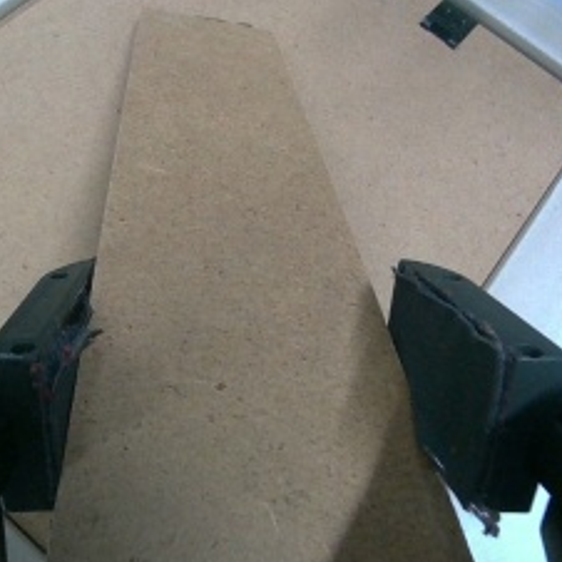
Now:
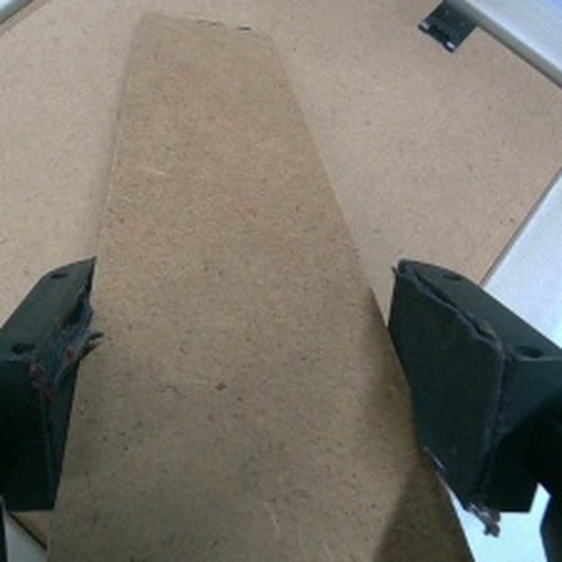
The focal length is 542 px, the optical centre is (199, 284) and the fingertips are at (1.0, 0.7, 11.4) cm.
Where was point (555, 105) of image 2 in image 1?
[559, 101]
